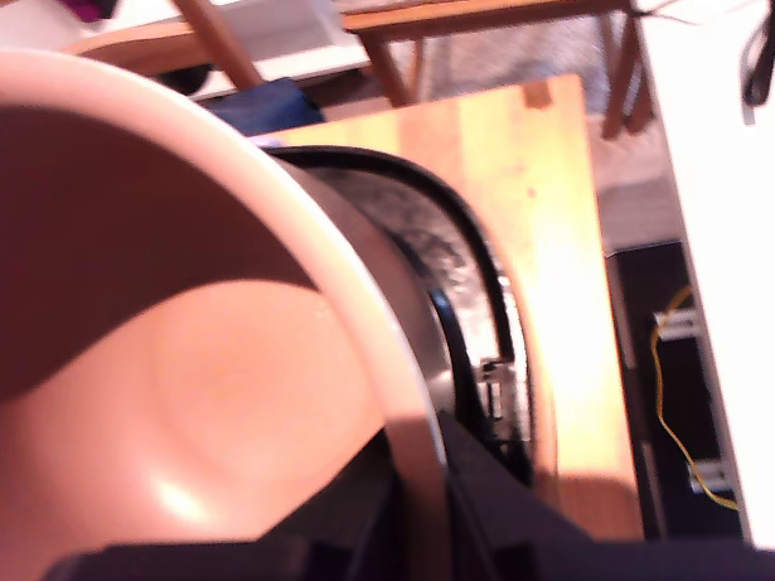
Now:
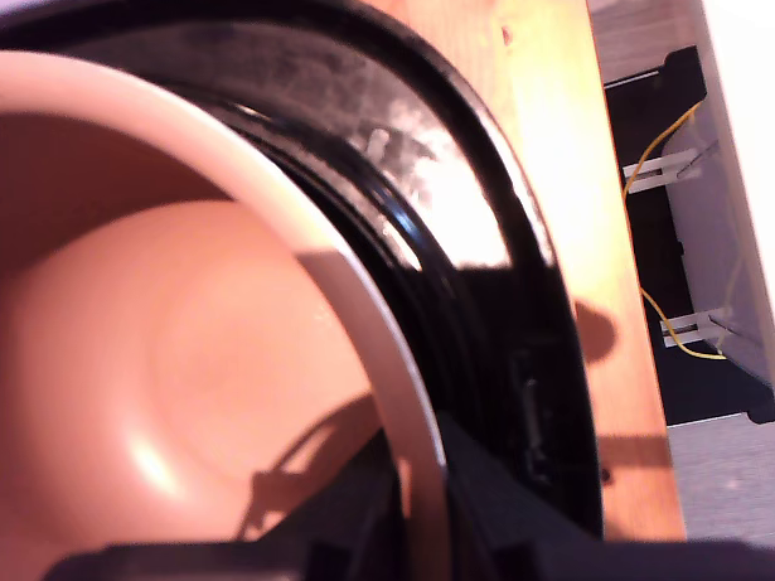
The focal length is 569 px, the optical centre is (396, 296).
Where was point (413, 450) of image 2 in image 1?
moved
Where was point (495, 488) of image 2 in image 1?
on the gripper
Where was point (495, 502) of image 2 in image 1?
on the gripper
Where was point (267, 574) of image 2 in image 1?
on the gripper
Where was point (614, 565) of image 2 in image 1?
on the gripper
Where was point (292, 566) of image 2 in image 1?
on the gripper
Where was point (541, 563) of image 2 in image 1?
on the gripper
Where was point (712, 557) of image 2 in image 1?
on the gripper
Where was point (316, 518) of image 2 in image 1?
on the gripper
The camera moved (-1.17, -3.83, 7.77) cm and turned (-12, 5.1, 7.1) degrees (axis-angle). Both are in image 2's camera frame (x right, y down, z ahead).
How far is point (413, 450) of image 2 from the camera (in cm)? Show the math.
In image 1: it moved, so can't triangulate
Estimated depth ~ 9.8 cm
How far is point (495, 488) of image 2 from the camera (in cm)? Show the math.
In image 1: it moves with the camera, so can't triangulate
Estimated depth ~ 9.3 cm
